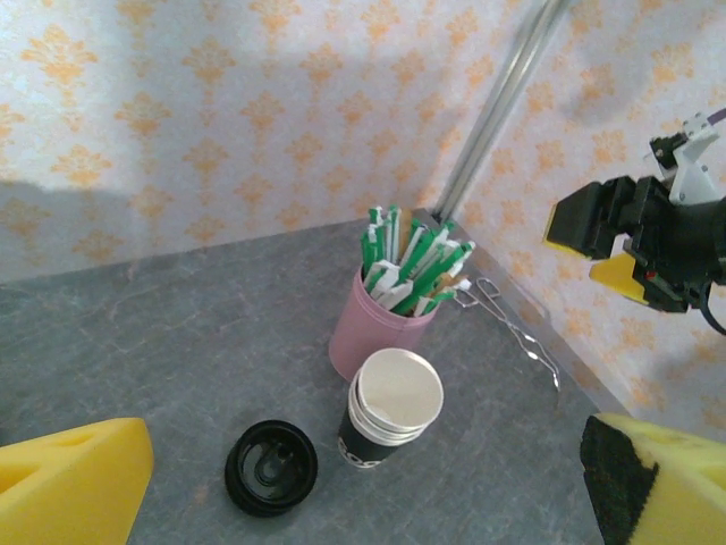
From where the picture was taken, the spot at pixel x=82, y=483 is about 0.07 m away.
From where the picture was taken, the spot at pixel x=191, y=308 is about 0.61 m away.
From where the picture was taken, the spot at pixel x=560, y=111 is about 0.70 m away.
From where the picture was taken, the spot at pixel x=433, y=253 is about 0.50 m away.
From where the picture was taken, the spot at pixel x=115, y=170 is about 0.53 m away.
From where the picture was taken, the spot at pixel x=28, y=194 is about 0.50 m away.
